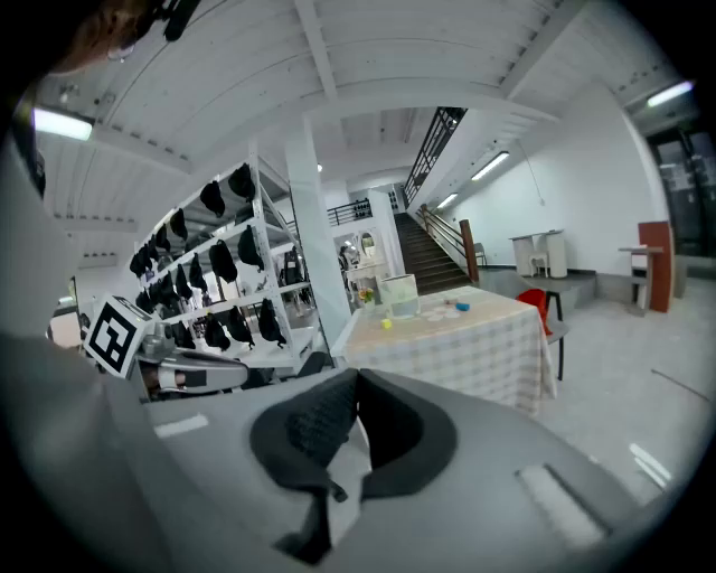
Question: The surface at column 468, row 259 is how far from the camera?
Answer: Approx. 3.09 m

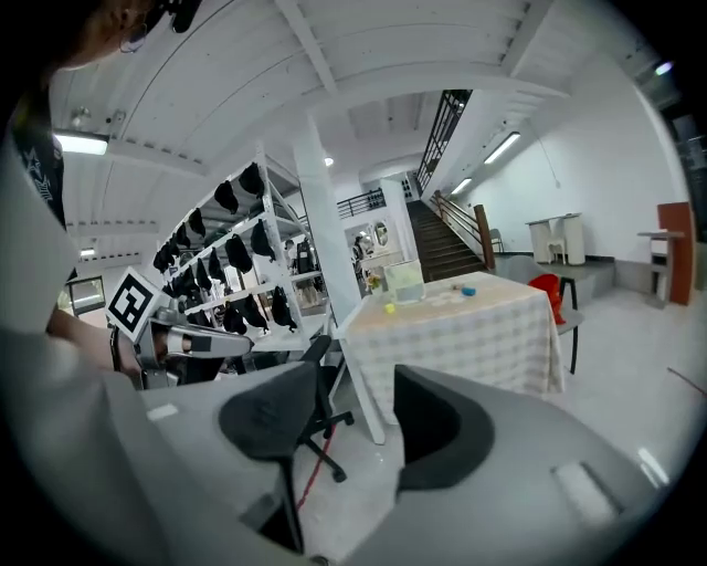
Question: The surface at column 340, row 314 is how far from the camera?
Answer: Approx. 1.39 m

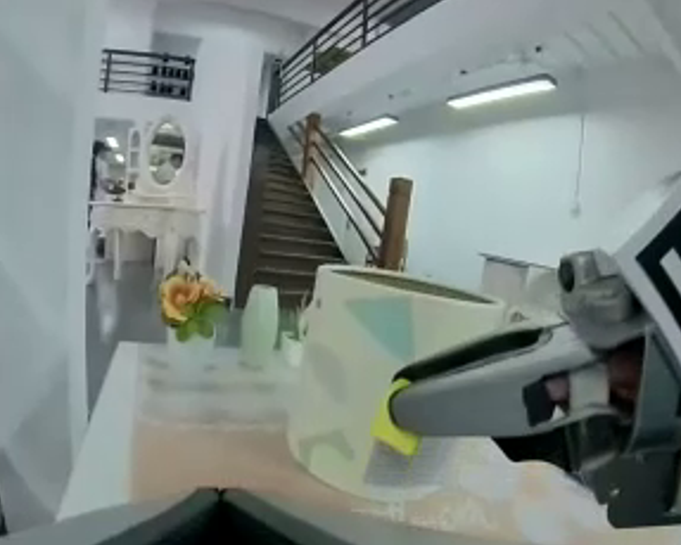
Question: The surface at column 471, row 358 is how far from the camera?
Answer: Approx. 0.24 m

